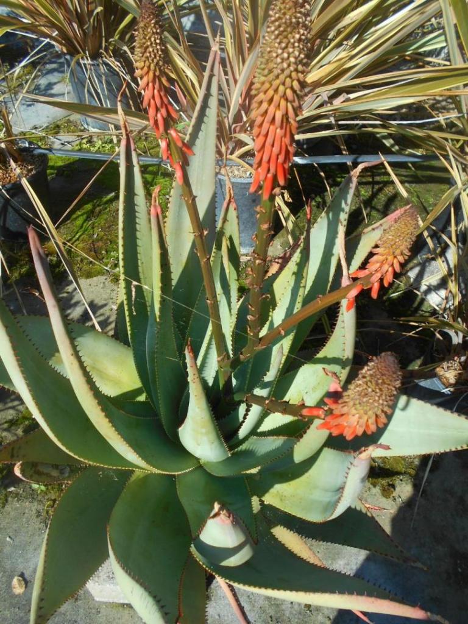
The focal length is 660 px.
Input: Checking: how far is the pointed leaf tip at (x=200, y=419) from my camera right now? [m] A rough figure will do. Return JSON.
Output: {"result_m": 1.1}
Input: the metal pipe further from lens than the thick succulent leaf at (x=203, y=203)
Return JSON.
Output: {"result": true}
Input: What distance separates the metal pipe at (x=295, y=159) from the spot at pixel (x=359, y=514)? [m] A rough figure will do. Return JSON.
Output: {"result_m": 1.0}
Input: What's the depth to the spot at pixel (x=444, y=487)? [m] A rough figure will do. Return JSON.
Output: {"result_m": 1.5}
